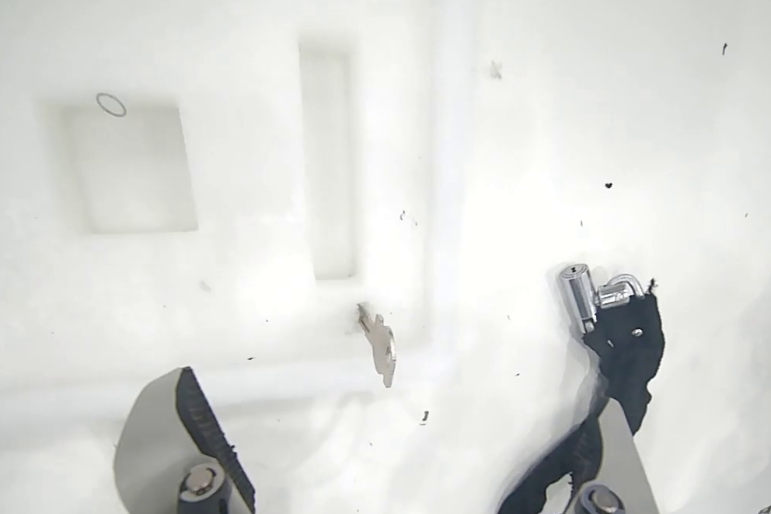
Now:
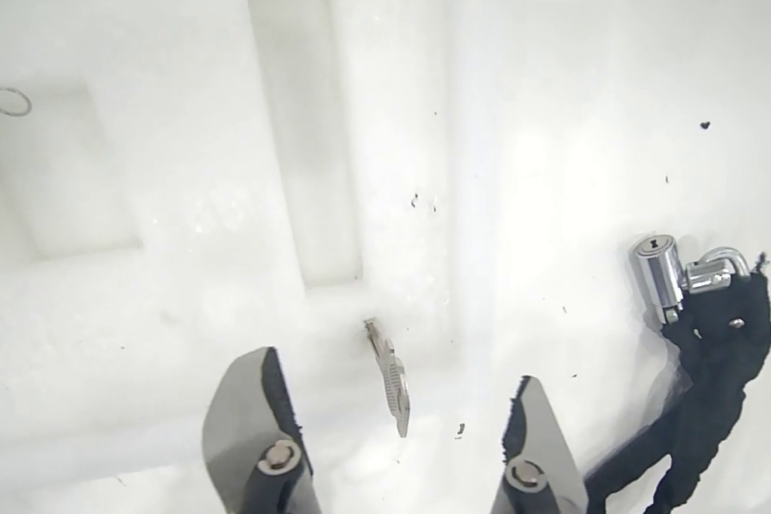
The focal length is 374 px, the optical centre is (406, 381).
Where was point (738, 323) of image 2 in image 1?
[638, 332]
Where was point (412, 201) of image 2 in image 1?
[400, 215]
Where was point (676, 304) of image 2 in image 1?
[592, 317]
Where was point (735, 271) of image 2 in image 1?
[633, 292]
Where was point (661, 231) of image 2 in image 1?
[578, 261]
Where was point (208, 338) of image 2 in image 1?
[235, 307]
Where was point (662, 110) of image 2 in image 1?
[577, 172]
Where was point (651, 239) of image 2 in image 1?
[571, 266]
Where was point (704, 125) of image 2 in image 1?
[608, 185]
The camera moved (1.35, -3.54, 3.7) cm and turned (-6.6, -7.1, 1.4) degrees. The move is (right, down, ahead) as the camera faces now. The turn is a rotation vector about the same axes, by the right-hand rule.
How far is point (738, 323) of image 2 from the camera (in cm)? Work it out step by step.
In image 1: (638, 332)
Lens distortion: too large to triangulate
Depth by eye ≈ 19.0 cm
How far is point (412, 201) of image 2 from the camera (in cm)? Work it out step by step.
In image 1: (400, 215)
Lens distortion: small
Corrected for the turn = (400, 215) rotated by (6.6, 7.1, -1.4) degrees = (443, 159)
Shift in y = 159 - 201 = -42 px
Pixels from centre = 159 - 381 = -222 px
Depth = (focal length · move down - pixels from centre · move ahead) / shift = (374 · (-3.54) - (-222) · 3.7) / (-42) = (-1323.96 - (-821.4)) / (-42) = -502.56 / (-42) = 12.0 cm
